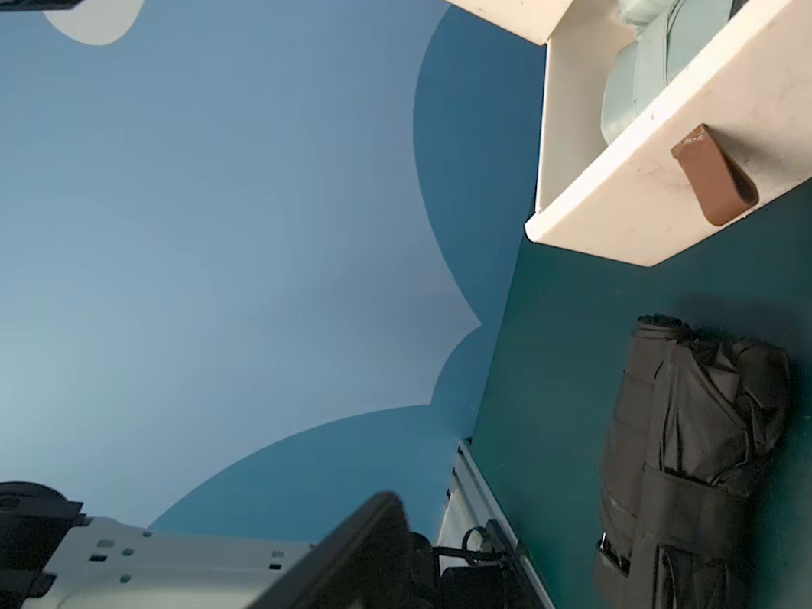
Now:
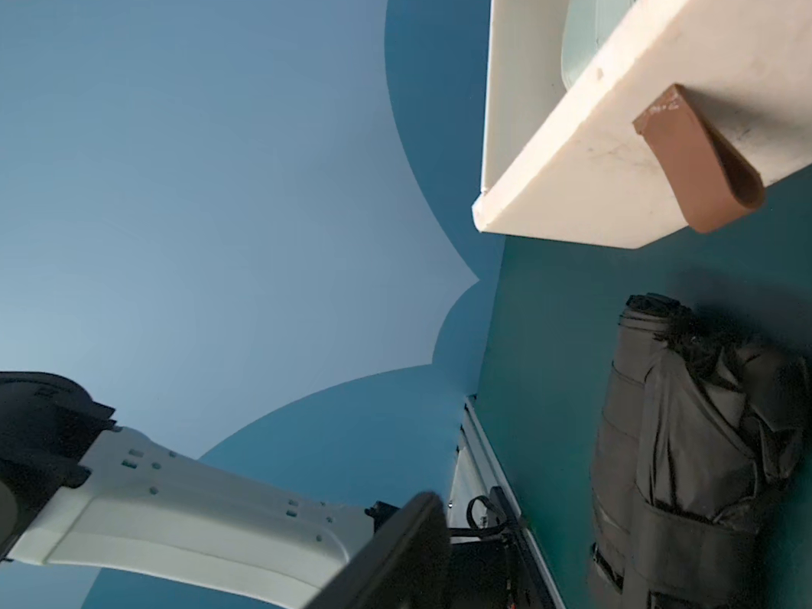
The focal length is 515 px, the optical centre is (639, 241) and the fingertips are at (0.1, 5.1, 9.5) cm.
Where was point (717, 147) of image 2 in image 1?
[730, 167]
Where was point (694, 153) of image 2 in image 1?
[714, 170]
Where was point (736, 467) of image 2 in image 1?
[732, 436]
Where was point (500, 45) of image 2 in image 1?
[553, 101]
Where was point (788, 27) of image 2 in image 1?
[774, 90]
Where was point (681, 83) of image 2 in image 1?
[706, 123]
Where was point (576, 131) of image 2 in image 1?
[632, 155]
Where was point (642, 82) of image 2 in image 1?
[682, 121]
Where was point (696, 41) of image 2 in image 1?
[720, 96]
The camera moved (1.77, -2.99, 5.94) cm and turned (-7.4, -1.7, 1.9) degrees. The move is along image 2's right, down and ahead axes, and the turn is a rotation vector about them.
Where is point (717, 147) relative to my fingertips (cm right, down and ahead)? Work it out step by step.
Match in image 1: (730, 167)
Lens distortion: small
With the camera's turn undone = (730, 167) rotated by (7.4, 1.7, -1.9) degrees = (745, 93)
Shift in y = 93 - 147 = -54 px
Pixels from centre = 93 - 241 = -148 px
Depth = (focal length * move down - pixels from centre * move ahead) / shift = (515 * (-2.99) - (-148) * 5.94) / (-54) = (-1539.85 - (-879.12)) / (-54) = -660.73 / (-54) = 12.2 cm
Right of the camera = (x - centre x) * depth / focal length = (717 - 639) * 12.2 / 515 = 1.8 cm
Down from the camera = (y - centre y) * depth / focal length = (147 - 241) * 12.2 / 515 = -2.2 cm
Offset = (right, down, depth) - fingertips = (1.8, -2.2, 12.2) - (0.1, 5.1, 9.5) = (1.7, -7.3, 2.7) cm
Between the fingers? no
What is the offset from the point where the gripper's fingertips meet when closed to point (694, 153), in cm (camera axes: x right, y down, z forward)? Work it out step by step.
Match in image 1: (714, 170)
Lens distortion: small
With the camera's turn undone = (714, 170) rotated by (7.4, 1.7, -1.9) degrees = (728, 97)
Shift in y = 97 - 153 = -56 px
Pixels from centre = 97 - 241 = -144 px
Depth = (focal length * move down - pixels from centre * move ahead) / shift = (515 * (-2.99) - (-144) * 5.94) / (-56) = (-1539.85 - (-855.36)) / (-56) = -684.49 / (-56) = 12.2 cm
Right of the camera: about 1.3 cm
Down from the camera: about -1.9 cm
Offset = (right, down, depth) - fingertips = (1.3, -1.9, 12.2) - (0.1, 5.1, 9.5) = (1.2, -7.0, 2.7) cm
Between the fingers? no
